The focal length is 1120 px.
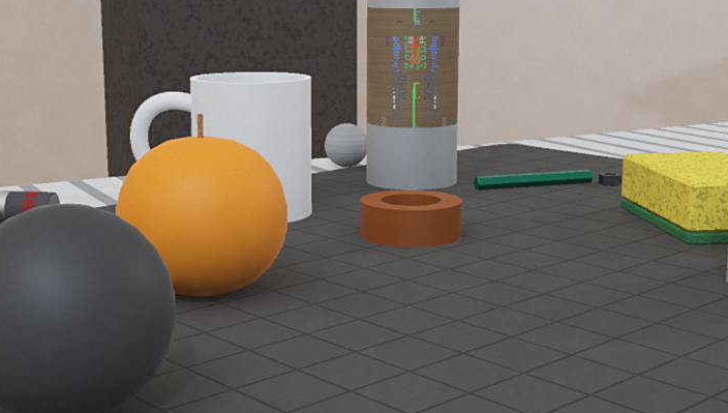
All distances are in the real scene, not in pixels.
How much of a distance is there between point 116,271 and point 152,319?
0.061 feet

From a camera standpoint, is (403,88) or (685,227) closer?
(685,227)

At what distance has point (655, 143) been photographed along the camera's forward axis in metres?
0.926

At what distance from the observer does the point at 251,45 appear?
2.081m

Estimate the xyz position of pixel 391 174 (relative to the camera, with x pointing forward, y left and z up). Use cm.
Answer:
(72.1, -1.8, 2.1)

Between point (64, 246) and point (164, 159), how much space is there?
0.141 metres

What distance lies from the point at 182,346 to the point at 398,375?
0.085 meters

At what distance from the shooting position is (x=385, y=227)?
0.572m

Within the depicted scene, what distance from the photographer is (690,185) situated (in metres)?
0.571

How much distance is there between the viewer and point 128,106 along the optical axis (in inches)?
82.03

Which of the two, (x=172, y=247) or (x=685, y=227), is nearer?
(x=172, y=247)

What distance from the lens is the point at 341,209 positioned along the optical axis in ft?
2.163

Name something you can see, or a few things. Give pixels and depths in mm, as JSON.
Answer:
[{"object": "ball", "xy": [63, 314], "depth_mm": 313}, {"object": "sponge", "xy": [681, 193], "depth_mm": 580}]

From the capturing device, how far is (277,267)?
1.738 feet

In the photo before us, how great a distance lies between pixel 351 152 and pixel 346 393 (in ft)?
1.397

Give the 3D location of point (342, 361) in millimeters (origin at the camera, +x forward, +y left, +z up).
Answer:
(402, 8, -56)

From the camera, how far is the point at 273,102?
1.991 feet
